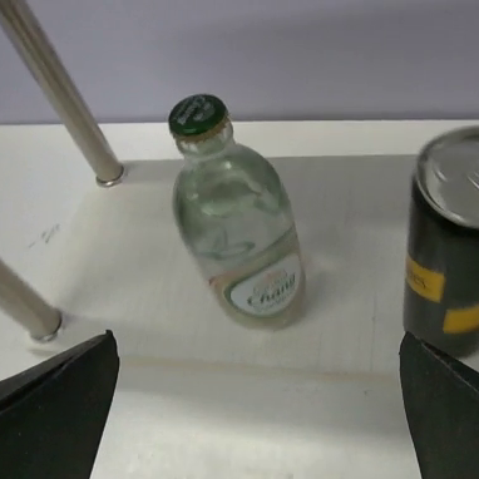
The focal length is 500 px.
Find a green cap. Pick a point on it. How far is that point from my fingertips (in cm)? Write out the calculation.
Where the fingertips would meet: at (255, 349), depth ≈ 14.9 cm
Green cap: at (197, 115), depth ≈ 22.1 cm
Forward = object depth - fingertip depth = 22.1 - 14.9 = 7.2 cm
Right of the fingertips ≈ -2.9 cm
Down from the fingertips ≈ -9.6 cm
Straight-line distance = √(forward² + right² + down²) = √(7.2² + (-2.9)² + (-9.6)²) = 12.3 cm
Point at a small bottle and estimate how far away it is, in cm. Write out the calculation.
Location: (233, 218)
Edge pixels: (181, 236), (284, 190)
Apparent size = √((284 - 181)² + (236 - 190)²) = 113 px
Physical size ≈ 6.2 cm
Distance = focal length · physical size / apparent size = 500 · 6.2 / 113 = 27.4 cm
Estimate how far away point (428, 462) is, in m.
0.121
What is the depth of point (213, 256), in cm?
26.8
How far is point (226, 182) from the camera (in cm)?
25.1
